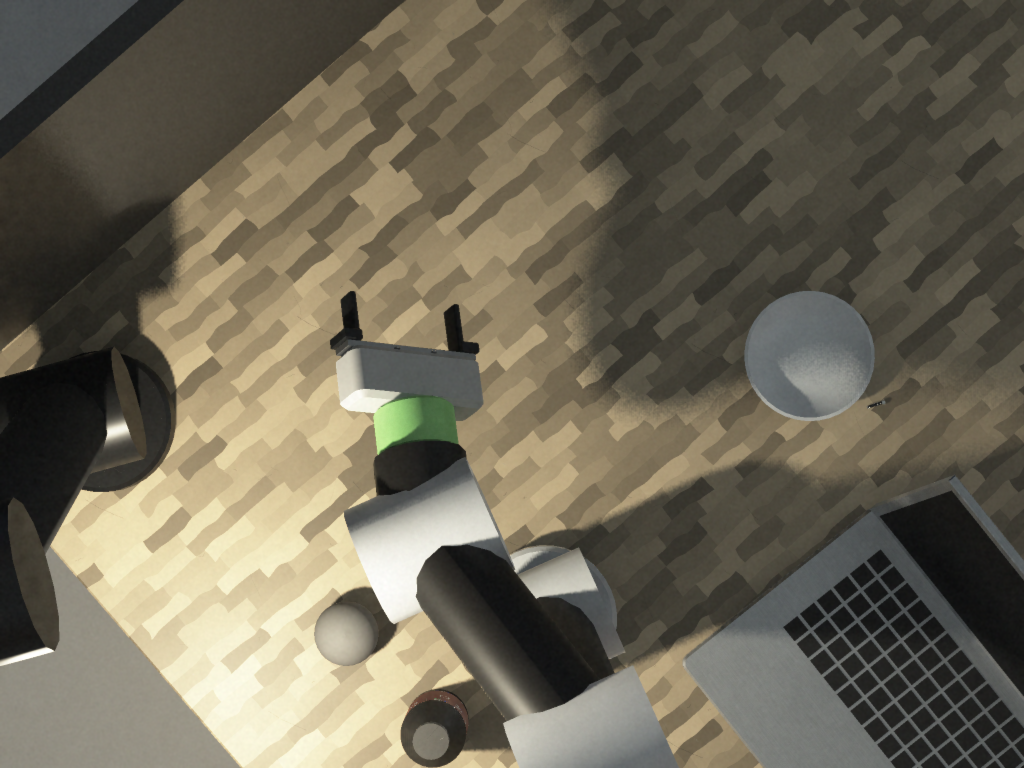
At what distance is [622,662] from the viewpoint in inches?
83.76

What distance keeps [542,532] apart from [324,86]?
447 millimetres

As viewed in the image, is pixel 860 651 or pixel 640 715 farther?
pixel 860 651

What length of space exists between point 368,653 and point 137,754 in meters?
0.810

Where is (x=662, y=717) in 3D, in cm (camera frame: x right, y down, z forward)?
(13.4, 29.8, 212.6)

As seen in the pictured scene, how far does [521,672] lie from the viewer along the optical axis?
5.774ft

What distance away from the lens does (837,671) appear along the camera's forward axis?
6.933 feet

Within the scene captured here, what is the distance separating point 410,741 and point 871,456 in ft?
1.604

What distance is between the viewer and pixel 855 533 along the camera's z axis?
2.118 m

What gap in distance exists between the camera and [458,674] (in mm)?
2128

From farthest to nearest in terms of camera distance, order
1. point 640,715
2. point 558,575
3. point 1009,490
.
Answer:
1. point 1009,490
2. point 558,575
3. point 640,715

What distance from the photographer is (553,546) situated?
2.106m

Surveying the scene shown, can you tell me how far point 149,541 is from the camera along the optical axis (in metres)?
2.133

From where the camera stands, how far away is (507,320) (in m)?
2.137

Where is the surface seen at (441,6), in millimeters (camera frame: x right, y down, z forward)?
(-64, -340, 2145)

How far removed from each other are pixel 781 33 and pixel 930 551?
0.483 m

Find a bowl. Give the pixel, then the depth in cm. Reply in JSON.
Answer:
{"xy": [809, 355], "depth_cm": 213.0}

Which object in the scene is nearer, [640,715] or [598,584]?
[640,715]
